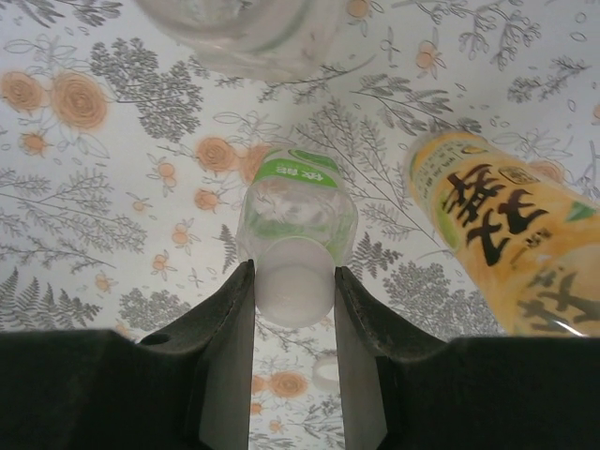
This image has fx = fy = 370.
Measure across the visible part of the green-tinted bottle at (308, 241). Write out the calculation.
True size ≈ 5.7 cm
Edge pixels: (238, 227), (351, 251)
Size in pixels = √((351 - 238)² + (251 - 227)²) = 116 px
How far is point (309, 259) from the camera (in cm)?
14.4
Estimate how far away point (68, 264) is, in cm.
33.4
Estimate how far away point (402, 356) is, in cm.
6.0
